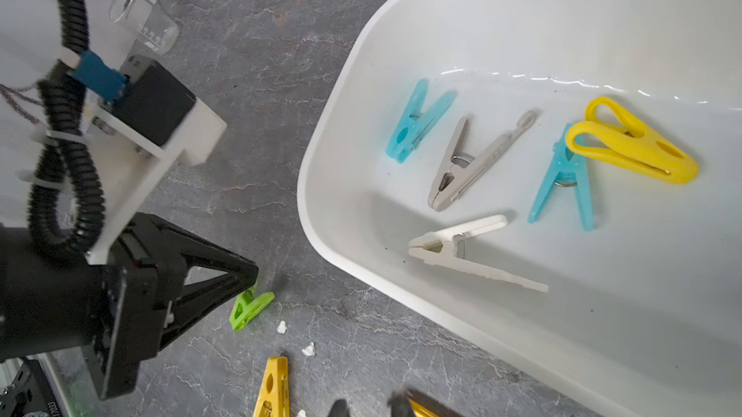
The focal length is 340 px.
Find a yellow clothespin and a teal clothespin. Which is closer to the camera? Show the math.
Yellow clothespin: pixel (638, 148), depth ≈ 16.3 cm
Teal clothespin: pixel (418, 121), depth ≈ 22.8 cm
Compare the depths: 16.3 < 22.8
Closer to the camera: yellow clothespin
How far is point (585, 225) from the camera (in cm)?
17.7
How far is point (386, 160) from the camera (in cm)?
24.4
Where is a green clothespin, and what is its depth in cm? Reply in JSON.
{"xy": [248, 305], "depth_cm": 25.9}
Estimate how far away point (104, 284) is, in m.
0.17
